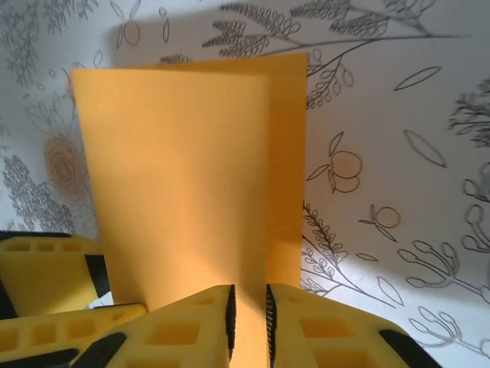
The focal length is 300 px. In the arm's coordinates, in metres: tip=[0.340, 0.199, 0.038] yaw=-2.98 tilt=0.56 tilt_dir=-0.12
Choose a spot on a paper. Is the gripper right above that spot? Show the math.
Paper: pixel (181, 197)
Going straight down, the gripper lands at: (279, 265)
Error right in the image ≈ -0.033 m
Error up in the image ≈ 0.026 m
Image right, in the arm's axes = (cos(yaw), sin(yaw)) = (cos(-2.98), sin(-2.98)) = (-0.987, -0.161)
Image up, in the arm's axes = (-sin(yaw), cos(yaw)) = (0.161, -0.987)
Move = error right * image right + error up * image up = -0.033 * (-0.987, -0.161) + 0.026 * (0.161, -0.987) = (0.037, -0.020) m
New position = tip + move = (0.340, 0.199) + (0.037, -0.020) = (0.377, 0.179) m
Length of the move = sqrt(0.037^2 + (-0.020)^2) = 0.042 m
Lined up (within 0.02 m)? 0.042 >= 0.02, so no
